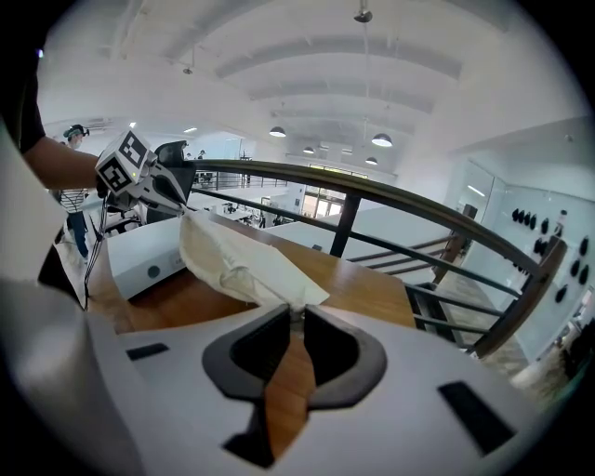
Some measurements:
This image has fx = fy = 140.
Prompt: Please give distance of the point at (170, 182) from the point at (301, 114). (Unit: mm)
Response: I get 5891 mm.

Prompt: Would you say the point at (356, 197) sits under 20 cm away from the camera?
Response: No

